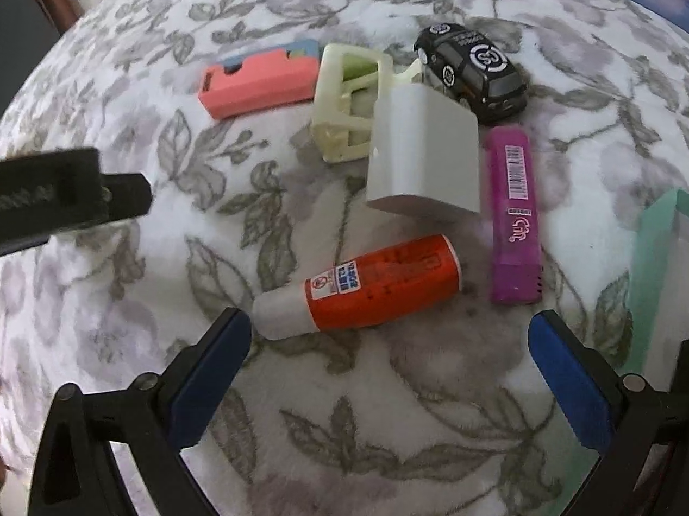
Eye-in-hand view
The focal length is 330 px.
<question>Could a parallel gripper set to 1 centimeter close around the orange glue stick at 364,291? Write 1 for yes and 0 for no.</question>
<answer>0</answer>
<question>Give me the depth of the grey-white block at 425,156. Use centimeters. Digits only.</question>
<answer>10.6</answer>
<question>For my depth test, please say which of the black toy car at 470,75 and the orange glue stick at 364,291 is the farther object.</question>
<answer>black toy car</answer>
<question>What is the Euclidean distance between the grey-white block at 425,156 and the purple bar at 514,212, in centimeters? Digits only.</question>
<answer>4.7</answer>
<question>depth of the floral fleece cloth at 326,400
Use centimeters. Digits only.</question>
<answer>10.9</answer>
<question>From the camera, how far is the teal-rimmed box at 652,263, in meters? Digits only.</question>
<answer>0.102</answer>
